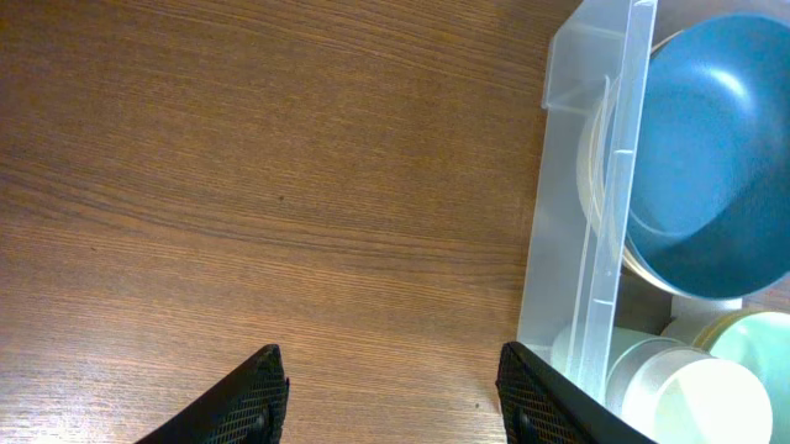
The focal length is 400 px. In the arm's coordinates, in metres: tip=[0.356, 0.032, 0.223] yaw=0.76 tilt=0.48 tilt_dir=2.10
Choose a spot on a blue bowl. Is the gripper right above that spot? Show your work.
Blue bowl: pixel (709, 217)
Going straight down, the gripper lands at: (359, 267)
Error right in the image ≈ 0.299 m
Error up in the image ≈ 0.045 m
Image right, in the arm's axes = (cos(yaw), sin(yaw)) = (cos(0.76), sin(0.76)) = (0.725, 0.689)
Image up, in the arm's axes = (-sin(yaw), cos(yaw)) = (-0.689, 0.725)
Move = error right × image right + error up × image up = 0.299 × (0.725, 0.689) + 0.045 × (-0.689, 0.725) = (0.186, 0.239) m
New position = tip + move = (0.356, 0.032) + (0.186, 0.239) = (0.542, 0.271) m
Distance to move = √(0.186² + 0.239²) = 0.303 m
Lined up (within 0.02 m)? 0.303 ≥ 0.02, so no
